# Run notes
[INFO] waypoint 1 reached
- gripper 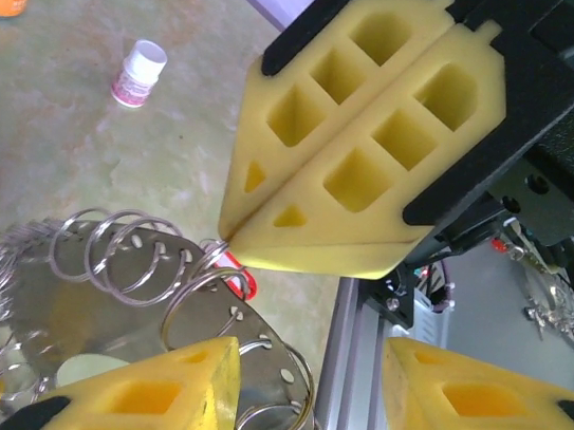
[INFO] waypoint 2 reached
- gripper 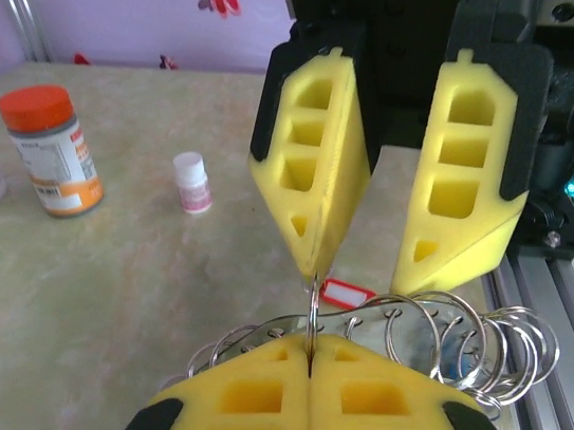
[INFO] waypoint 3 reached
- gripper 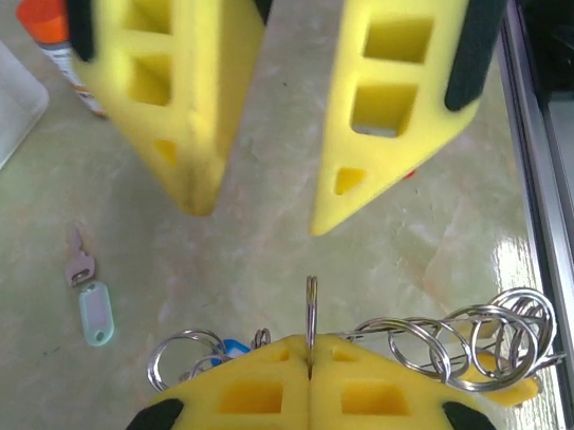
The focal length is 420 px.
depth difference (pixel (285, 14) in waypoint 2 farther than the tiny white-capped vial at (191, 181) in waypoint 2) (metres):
0.284
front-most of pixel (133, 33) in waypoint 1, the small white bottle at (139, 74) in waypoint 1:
small white bottle at (139, 74) in waypoint 1
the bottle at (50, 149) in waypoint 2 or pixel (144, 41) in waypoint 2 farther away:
pixel (144, 41) in waypoint 2
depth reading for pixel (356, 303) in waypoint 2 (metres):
0.300
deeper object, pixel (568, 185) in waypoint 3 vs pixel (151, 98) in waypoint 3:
pixel (568, 185) in waypoint 3
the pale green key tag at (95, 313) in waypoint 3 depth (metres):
0.313
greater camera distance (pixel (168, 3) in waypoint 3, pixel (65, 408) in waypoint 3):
pixel (65, 408) in waypoint 3
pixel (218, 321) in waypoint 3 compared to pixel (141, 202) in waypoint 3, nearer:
pixel (218, 321) in waypoint 3
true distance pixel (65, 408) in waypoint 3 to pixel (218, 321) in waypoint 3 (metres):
0.114
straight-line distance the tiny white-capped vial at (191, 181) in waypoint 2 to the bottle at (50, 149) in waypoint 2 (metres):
0.116
